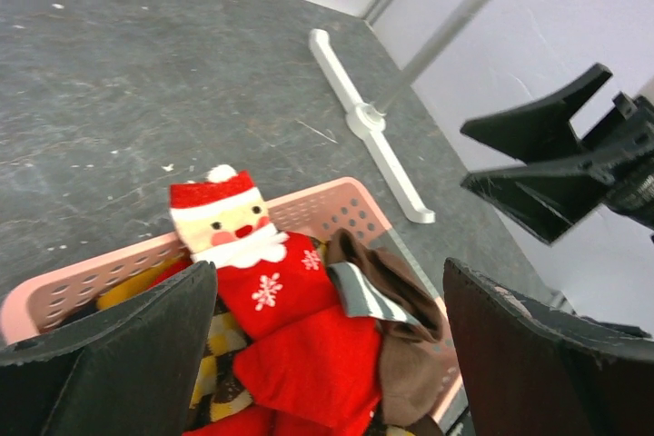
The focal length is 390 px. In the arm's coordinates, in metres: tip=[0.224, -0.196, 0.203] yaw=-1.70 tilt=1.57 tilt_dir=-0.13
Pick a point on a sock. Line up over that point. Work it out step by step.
Sock: at (303, 370)
Going straight down, the gripper lands at: (172, 393)
Error right in the picture ≈ 0.047 m
Error up in the picture ≈ -0.003 m
Picture right, in the arm's axes = (cos(yaw), sin(yaw)) = (cos(-1.70), sin(-1.70)) = (-0.129, -0.992)
Picture up, in the arm's axes = (-sin(yaw), cos(yaw)) = (0.992, -0.129)
Move = error right × picture right + error up × picture up = 0.047 × (-0.129, -0.992) + (-0.003) × (0.992, -0.129) = (-0.009, -0.046) m
New position = tip + move = (0.224, -0.196) + (-0.009, -0.046) = (0.215, -0.242) m
Distance to move = √((-0.009)² + (-0.046)²) = 0.047 m
Lined up already (within 0.02 m)? 0.047 ≥ 0.02, so no
